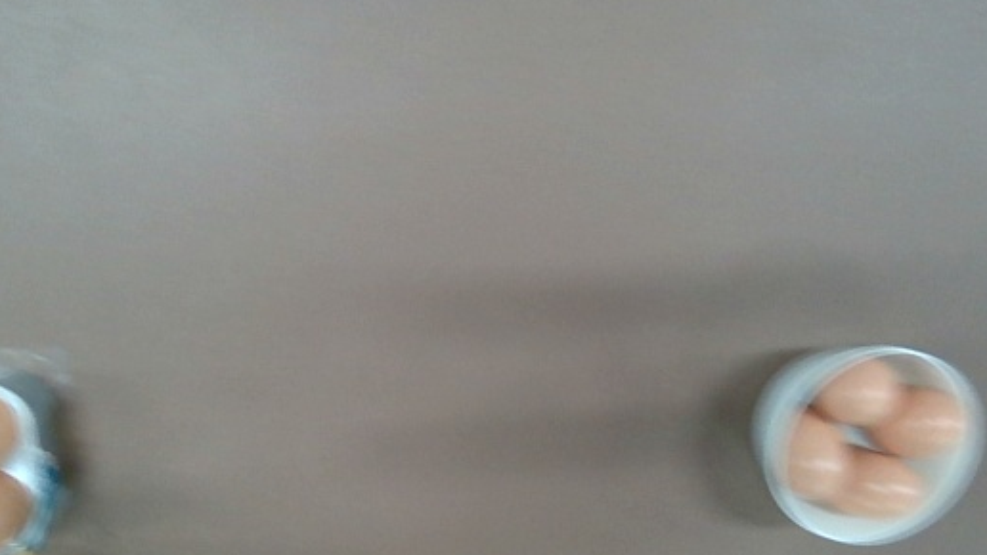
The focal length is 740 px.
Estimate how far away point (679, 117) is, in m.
0.409
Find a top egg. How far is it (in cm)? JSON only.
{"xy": [861, 397], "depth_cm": 40.2}
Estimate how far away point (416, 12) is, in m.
0.384
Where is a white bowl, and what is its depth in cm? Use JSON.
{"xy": [796, 383], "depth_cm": 41.6}
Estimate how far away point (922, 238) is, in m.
0.438
